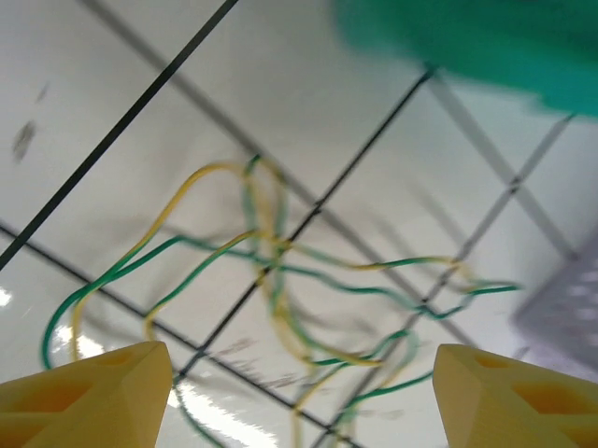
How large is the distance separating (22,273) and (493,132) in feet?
0.88

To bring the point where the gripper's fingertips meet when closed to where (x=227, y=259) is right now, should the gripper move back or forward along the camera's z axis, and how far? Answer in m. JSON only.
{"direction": "forward", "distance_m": 0.099}

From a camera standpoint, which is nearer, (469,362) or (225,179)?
(469,362)

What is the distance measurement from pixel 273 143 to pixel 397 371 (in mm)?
165

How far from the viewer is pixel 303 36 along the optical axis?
186mm

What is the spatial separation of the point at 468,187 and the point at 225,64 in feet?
0.53

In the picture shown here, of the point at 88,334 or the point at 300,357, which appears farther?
the point at 300,357

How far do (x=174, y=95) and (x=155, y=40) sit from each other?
2.5cm

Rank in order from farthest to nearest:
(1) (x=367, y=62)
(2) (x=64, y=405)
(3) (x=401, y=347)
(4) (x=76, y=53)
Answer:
(3) (x=401, y=347), (1) (x=367, y=62), (4) (x=76, y=53), (2) (x=64, y=405)

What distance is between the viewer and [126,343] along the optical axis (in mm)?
184

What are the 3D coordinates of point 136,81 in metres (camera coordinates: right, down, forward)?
(-0.073, -0.065, 0.166)

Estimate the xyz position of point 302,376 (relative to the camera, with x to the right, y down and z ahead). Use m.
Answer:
(0.003, 0.089, 0.218)

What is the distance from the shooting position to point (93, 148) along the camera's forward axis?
16.5 cm

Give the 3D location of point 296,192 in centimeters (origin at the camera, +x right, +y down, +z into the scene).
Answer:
(0.0, -1.8, 19.8)

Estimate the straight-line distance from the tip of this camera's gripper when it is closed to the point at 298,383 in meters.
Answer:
0.14

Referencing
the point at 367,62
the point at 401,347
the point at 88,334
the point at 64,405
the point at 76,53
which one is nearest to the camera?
the point at 64,405

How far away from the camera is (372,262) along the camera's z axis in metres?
0.22

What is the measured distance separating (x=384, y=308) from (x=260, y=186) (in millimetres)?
109

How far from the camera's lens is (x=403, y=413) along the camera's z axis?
0.811ft

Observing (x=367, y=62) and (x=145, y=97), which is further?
(x=367, y=62)

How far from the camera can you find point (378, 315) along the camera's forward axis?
228 mm

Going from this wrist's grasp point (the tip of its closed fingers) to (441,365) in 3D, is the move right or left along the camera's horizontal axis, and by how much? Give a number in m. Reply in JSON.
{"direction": "right", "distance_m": 0.034}

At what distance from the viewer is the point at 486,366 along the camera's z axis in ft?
0.25

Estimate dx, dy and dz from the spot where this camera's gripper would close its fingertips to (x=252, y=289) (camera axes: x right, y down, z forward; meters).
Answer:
(-0.025, 0.000, 0.106)

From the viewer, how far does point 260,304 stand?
7.97 inches

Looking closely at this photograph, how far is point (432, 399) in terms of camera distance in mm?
253

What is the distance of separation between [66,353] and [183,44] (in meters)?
0.16
